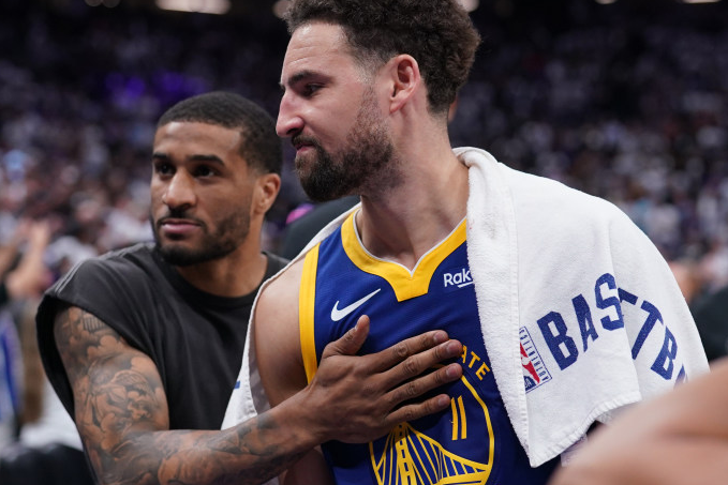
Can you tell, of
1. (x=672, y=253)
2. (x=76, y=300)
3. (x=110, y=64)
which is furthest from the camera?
(x=110, y=64)

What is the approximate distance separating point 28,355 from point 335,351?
4.42 metres

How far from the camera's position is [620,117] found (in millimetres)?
26120

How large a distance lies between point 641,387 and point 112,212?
12427 millimetres

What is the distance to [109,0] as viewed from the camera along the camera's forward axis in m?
27.6

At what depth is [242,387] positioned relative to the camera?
2184mm

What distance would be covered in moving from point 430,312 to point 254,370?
43cm

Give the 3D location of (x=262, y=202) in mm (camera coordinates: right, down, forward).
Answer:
(-255, -99, 2792)

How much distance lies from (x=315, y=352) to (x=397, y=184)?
344mm

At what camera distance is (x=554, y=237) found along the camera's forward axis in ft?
6.32

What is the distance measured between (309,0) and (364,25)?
13cm

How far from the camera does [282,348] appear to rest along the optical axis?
6.94 feet

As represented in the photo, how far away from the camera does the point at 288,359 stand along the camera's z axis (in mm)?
2115

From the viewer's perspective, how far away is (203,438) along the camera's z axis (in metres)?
2.16

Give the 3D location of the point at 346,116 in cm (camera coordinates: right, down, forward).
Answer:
(-3, -23, 204)

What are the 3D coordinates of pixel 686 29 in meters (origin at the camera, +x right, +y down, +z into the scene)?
(7.79, -5.14, 27.40)

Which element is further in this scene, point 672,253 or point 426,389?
point 672,253

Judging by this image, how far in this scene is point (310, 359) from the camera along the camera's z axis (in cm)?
206

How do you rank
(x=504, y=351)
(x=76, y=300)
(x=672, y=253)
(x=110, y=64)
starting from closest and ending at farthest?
(x=504, y=351) < (x=76, y=300) < (x=672, y=253) < (x=110, y=64)

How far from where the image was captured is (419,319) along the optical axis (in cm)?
195

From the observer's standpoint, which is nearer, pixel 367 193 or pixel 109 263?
pixel 367 193

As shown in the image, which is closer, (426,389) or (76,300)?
(426,389)

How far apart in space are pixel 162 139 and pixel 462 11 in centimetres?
88
